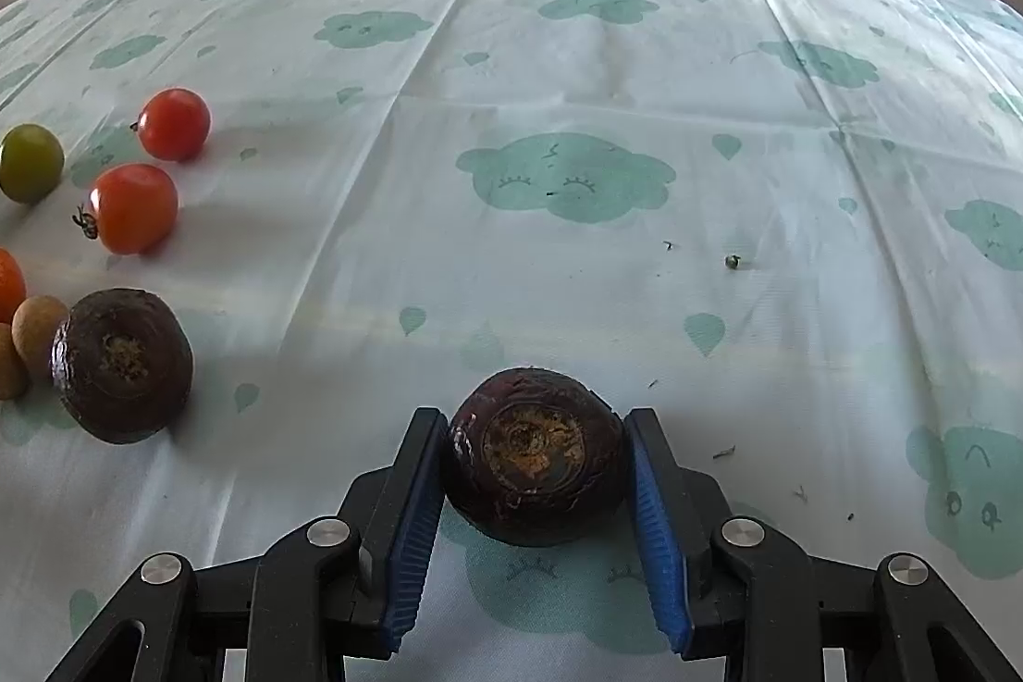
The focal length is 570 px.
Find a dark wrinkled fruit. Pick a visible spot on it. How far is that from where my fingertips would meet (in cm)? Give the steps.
Where the fingertips would meet: at (534, 433), depth ≈ 12.9 cm
Dark wrinkled fruit: at (536, 465), depth ≈ 10.3 cm
Ahead = object depth − fingertip depth = 10.3 − 12.9 = -2.6 cm
Right of the fingertips ≈ 0.0 cm
Down from the fingertips ≈ -0.1 cm
Straight-line distance = √(ahead² + right² + down²) = √((-2.6)² + 0.0² + (-0.1)²) = 2.6 cm
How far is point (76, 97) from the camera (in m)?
0.254
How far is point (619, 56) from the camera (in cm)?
24.0
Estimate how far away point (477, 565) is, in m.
0.109
